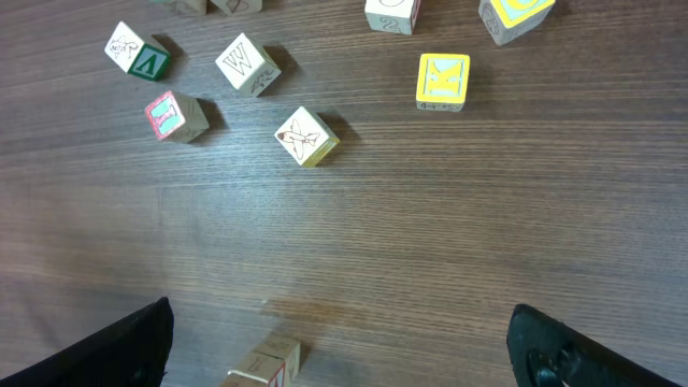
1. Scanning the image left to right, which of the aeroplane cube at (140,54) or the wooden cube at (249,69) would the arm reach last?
the wooden cube
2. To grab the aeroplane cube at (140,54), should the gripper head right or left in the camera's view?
left
